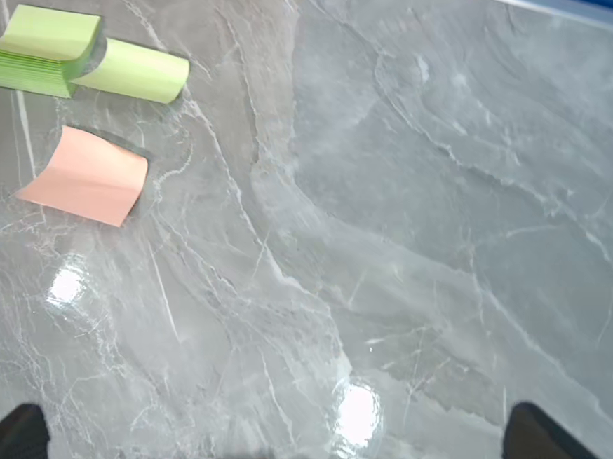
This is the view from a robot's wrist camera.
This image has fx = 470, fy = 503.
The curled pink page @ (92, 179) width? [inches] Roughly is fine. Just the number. 3
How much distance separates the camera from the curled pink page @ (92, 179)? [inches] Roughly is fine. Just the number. 14
